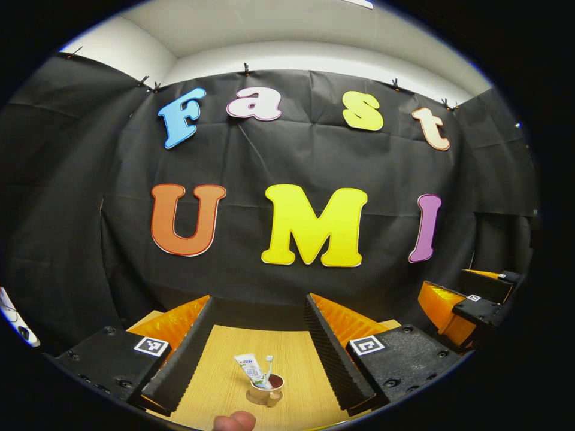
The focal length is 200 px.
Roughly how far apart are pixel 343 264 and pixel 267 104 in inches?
28.25

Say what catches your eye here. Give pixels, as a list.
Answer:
- white toothpaste tube (250, 367)
- wooden desktop (217, 370)
- small cream cup (266, 389)

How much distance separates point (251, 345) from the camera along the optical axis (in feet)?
1.586

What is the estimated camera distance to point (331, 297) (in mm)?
579

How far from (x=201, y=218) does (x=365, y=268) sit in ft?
1.915

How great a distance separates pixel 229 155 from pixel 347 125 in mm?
471

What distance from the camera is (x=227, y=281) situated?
55.9 cm

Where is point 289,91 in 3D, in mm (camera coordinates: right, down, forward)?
(29, -600, 656)

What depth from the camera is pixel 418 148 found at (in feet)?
2.034

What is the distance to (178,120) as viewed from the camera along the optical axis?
1.959ft

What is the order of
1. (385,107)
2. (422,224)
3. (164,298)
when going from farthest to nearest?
1. (385,107)
2. (422,224)
3. (164,298)

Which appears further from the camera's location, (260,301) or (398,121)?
(398,121)

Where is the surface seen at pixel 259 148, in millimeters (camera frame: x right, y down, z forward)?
(-89, -259, 611)

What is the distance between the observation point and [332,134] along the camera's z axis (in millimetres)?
638

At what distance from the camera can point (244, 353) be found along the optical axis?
0.432 meters

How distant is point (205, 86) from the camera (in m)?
0.630

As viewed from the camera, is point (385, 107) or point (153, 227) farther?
point (385, 107)

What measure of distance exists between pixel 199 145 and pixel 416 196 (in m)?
0.840
